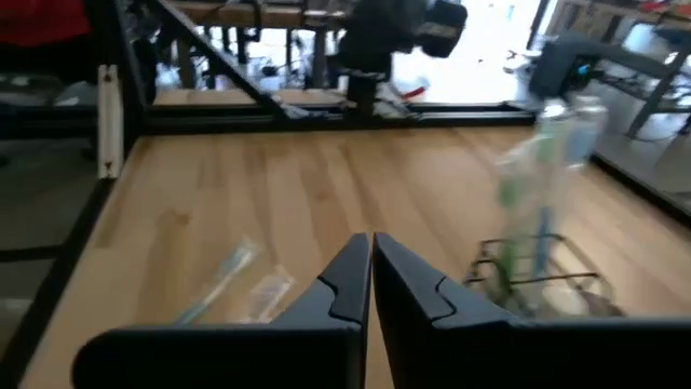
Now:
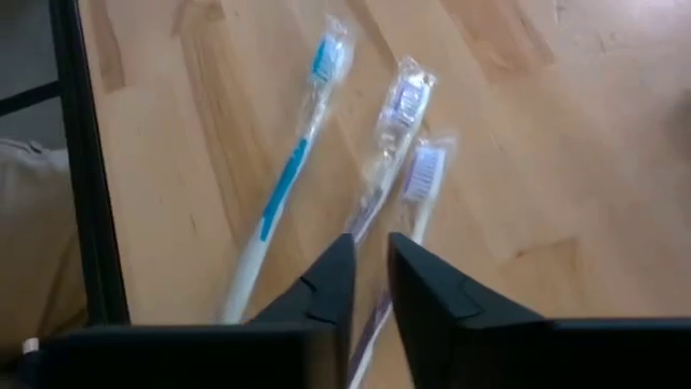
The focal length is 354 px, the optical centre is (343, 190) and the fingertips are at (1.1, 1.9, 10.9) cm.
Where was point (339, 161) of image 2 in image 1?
[217, 318]
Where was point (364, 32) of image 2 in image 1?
[266, 248]
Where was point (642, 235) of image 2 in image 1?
out of view
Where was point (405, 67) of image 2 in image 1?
[277, 271]
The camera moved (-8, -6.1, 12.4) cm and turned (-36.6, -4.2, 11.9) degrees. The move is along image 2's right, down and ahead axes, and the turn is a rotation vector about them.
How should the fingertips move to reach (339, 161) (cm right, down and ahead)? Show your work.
Same point in image 1: (217, 318)
Lens distortion: small
Without the rotation = (217, 318) rotated by (36.6, 4.2, -11.9) degrees = (254, 105)
Disparity in x = 254 − 339 = -85 px
Pixels from centre = 254 − 343 = -89 px
Depth = (focal length × move right − pixels from centre × move ahead) / disparity = (354 × (-8) − (-89) × 12.4) / (-85) = (-2832 − (-1103.6)) / (-85) = -1728.4 / (-85) = 20.3 cm
Right of the camera = (x − centre x) × depth / focal length = (339 − 343) × 20.3 / 354 = -0.2 cm
Down from the camera = (y − centre y) × depth / focal length = (161 − 190) × 20.3 / 354 = -1.7 cm
From the fingertips = (right, down, depth) − fingertips = (-0.2, -1.7, 20.3) − (1.1, 1.9, 10.9) = (-1.3, -3.6, 9.4) cm
Is that point where the fingertips would close? no
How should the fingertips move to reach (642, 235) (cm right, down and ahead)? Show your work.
Same point in image 1: out of view, so can't triangulate
Depth by eye ≈ 17.1 cm
Right of the camera ≈ 14.7 cm
Down from the camera ≈ 2.2 cm
From the fingertips = (right, down, depth) − fingertips = (14.7, 2.2, 17.1) − (1.1, 1.9, 10.9) = (13.6, 0.3, 6.2) cm
Is that point where the fingertips would close? no
